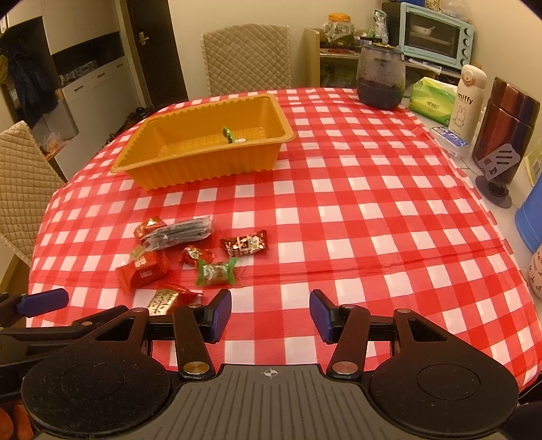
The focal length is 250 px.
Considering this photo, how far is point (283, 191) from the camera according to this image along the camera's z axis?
350 mm

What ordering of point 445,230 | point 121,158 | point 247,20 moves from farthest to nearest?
1. point 247,20
2. point 121,158
3. point 445,230

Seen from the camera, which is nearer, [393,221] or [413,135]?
[393,221]

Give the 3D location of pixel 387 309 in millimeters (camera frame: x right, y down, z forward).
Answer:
(116, 75, 225)

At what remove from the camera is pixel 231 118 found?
47.0cm

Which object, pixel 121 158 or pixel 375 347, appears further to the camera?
pixel 121 158

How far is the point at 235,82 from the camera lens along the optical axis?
3.634 ft

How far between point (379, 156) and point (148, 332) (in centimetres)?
42.1

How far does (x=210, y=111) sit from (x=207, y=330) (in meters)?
0.472

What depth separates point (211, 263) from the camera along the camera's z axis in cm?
26.3

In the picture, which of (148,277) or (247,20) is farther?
(247,20)

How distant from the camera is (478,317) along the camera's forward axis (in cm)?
19.9

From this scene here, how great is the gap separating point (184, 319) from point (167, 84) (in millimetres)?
3497

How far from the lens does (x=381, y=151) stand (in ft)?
1.318

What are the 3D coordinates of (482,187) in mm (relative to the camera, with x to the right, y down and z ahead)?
(383, -84, 333)

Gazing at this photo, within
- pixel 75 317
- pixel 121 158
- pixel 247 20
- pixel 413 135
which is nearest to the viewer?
pixel 75 317

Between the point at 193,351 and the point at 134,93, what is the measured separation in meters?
3.494

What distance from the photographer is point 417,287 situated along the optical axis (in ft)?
0.773

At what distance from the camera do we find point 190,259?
26.9 centimetres

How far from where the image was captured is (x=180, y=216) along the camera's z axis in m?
0.336

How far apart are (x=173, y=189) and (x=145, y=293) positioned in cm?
18.4

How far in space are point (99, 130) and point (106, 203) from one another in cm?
238.9

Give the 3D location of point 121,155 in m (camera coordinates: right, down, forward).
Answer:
(-0.241, -0.127, 0.344)
